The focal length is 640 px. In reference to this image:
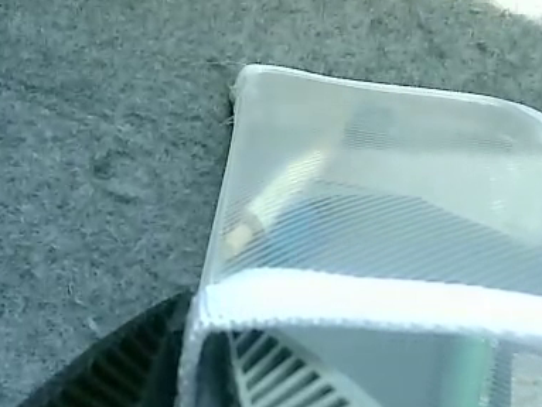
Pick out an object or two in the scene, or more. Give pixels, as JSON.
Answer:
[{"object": "white translucent mesh pouch", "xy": [402, 233]}]

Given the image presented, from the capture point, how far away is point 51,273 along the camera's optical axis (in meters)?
0.27

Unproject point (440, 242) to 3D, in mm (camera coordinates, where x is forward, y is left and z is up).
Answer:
(273, -71, -16)

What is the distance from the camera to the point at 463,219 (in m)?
0.28

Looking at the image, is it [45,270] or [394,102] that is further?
[394,102]

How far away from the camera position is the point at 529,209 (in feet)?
0.93

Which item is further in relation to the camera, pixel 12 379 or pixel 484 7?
pixel 484 7

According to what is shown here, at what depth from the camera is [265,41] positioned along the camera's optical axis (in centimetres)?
29.7

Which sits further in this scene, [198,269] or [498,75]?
[498,75]

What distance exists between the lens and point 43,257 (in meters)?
0.27

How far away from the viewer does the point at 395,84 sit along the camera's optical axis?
0.990ft

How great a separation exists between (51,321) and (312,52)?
168 mm

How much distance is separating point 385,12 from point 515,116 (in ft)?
0.25

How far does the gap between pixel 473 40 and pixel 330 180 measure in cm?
10.3

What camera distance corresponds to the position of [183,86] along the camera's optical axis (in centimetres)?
28.9

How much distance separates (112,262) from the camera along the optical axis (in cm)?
27.2

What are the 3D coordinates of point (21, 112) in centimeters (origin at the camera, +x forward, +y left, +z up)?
(27.8, 11.1, 4.1)

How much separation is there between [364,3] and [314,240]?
0.396 feet
